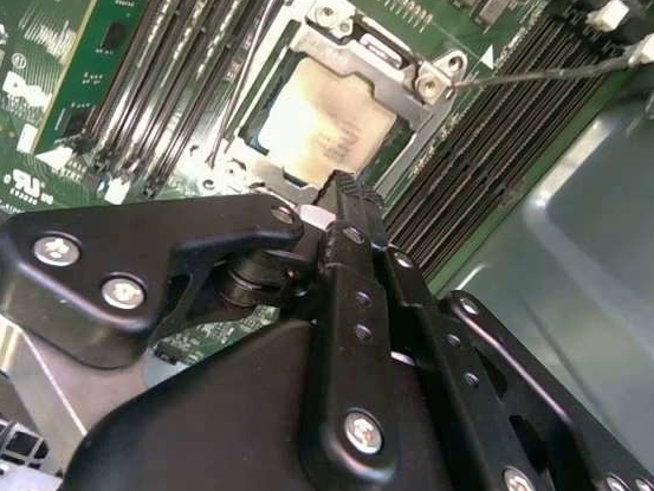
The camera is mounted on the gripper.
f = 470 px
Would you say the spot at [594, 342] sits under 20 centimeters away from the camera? yes
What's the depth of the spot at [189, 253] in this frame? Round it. 9 centimeters
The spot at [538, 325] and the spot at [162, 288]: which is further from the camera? the spot at [538, 325]
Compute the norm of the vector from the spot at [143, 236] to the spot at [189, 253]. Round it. 1 centimeter
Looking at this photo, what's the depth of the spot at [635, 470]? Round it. 9 centimeters
